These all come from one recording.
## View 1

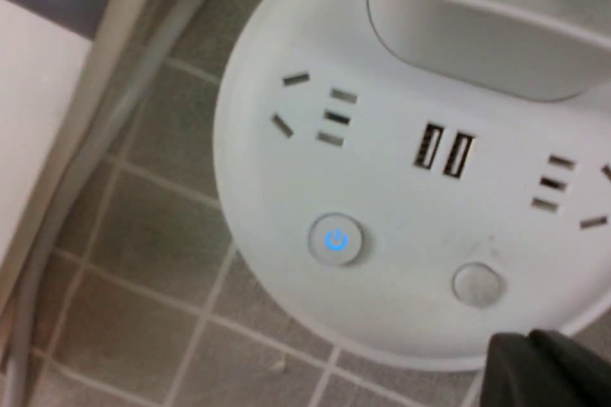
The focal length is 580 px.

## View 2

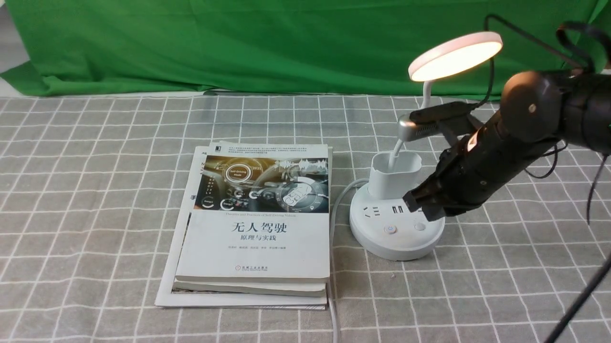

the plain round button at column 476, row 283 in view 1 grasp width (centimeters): 1.5
